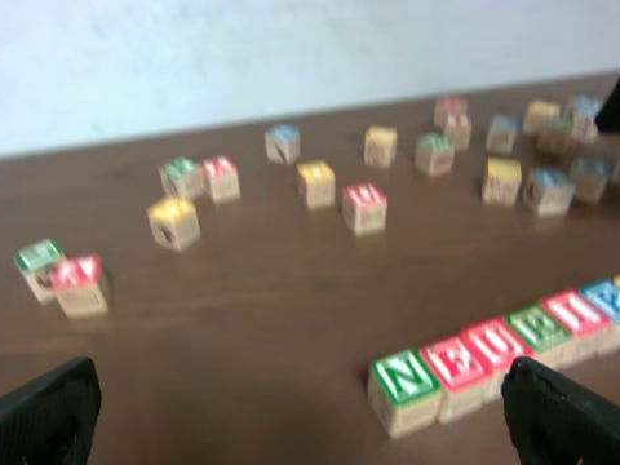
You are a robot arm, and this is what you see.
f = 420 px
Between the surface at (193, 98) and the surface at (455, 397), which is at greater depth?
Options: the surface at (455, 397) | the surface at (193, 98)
the surface at (193, 98)
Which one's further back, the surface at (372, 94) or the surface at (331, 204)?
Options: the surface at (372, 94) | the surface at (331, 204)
the surface at (372, 94)
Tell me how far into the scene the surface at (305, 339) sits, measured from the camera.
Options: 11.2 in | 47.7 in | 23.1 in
11.2 in
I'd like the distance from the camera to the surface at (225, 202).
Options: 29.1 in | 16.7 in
16.7 in
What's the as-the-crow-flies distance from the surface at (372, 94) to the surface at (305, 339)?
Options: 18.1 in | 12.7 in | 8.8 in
18.1 in
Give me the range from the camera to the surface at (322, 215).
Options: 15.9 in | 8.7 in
15.9 in
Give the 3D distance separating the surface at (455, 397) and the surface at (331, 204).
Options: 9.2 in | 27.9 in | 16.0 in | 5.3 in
9.2 in
